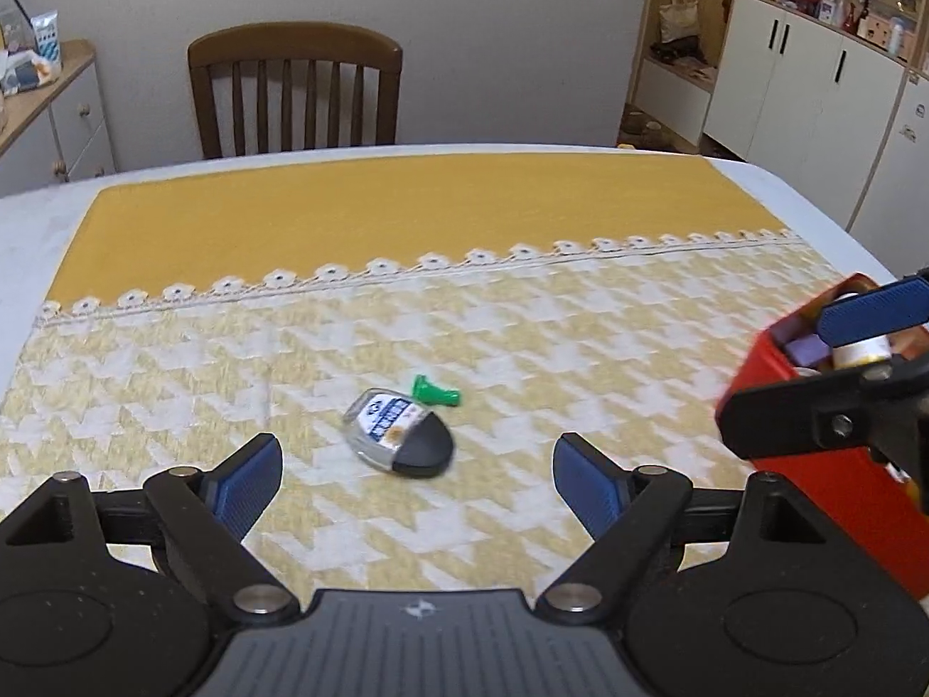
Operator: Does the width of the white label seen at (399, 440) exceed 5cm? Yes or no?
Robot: No
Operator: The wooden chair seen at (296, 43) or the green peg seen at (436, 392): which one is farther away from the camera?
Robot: wooden chair
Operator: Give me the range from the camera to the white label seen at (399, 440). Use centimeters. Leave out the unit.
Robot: 24.1
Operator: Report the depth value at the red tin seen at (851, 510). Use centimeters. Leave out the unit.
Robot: 18.6
